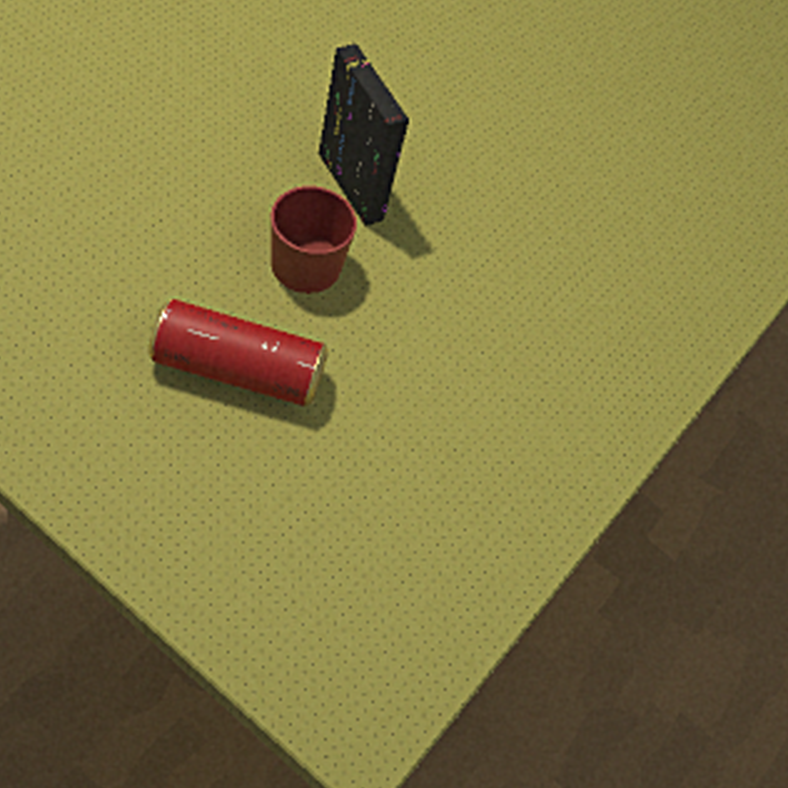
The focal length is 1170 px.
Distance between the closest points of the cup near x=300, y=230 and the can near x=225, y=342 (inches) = 2.5
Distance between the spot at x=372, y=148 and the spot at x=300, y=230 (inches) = 4.0
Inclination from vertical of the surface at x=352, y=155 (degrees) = 0
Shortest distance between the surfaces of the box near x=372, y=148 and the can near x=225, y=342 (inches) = 6.2
